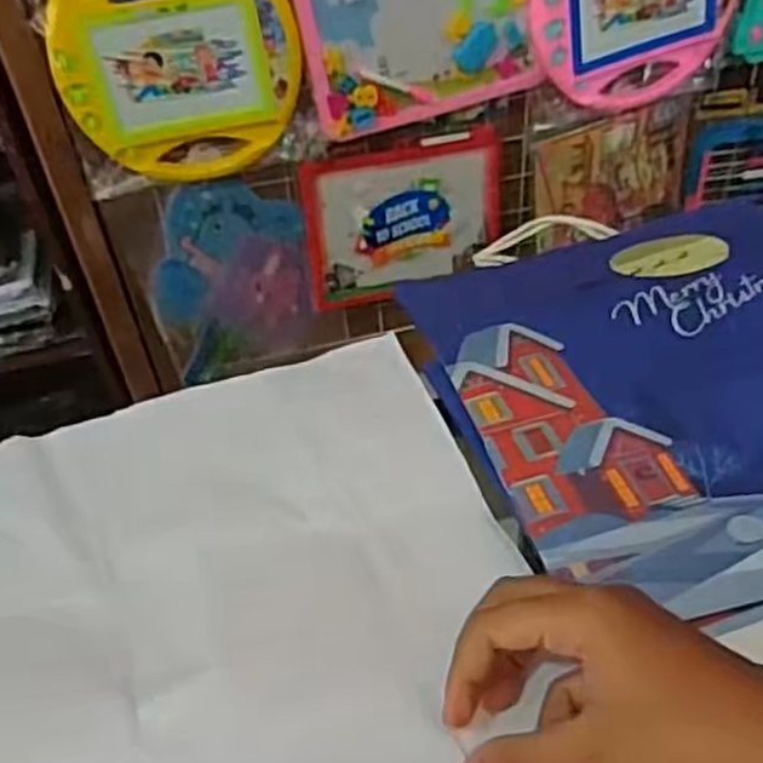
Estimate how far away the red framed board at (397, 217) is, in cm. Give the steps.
Edge pixels: (305, 237), (499, 197)
Actual size ≈ 28.4 cm
Size in pixels = √((499 − 305)² + (237 − 197)²) = 198 px
Focal length ≈ 850 px
Distance = focal length × actual size / size in pixels = 850 × 28.4 / 198 = 121.9 cm
